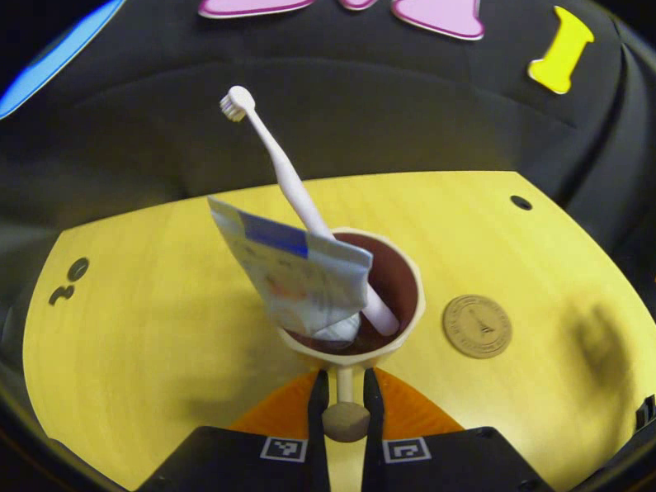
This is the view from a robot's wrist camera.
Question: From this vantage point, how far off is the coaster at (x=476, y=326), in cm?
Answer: 24.2

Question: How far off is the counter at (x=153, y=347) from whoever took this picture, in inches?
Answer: 8.6

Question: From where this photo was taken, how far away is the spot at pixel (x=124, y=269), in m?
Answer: 0.293

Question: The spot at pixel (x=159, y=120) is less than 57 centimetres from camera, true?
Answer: yes

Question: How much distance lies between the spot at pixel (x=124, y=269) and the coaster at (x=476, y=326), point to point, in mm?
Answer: 459

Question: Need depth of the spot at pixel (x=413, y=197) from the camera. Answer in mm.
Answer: 411

